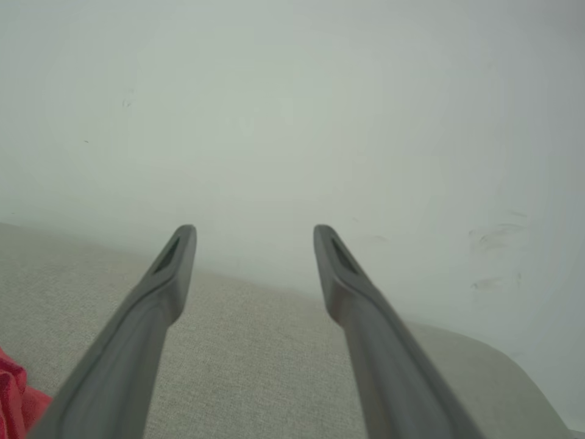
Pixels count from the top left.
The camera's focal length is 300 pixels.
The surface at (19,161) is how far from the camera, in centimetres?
Depth: 65.8 centimetres.

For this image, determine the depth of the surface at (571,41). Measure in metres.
The depth is 0.463 metres.

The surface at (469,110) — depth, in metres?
The depth is 0.511 metres.

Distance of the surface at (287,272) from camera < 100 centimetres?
yes

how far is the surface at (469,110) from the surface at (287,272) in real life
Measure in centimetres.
Looks like 43.7 centimetres.

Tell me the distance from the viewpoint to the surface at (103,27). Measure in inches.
The depth is 21.0 inches.

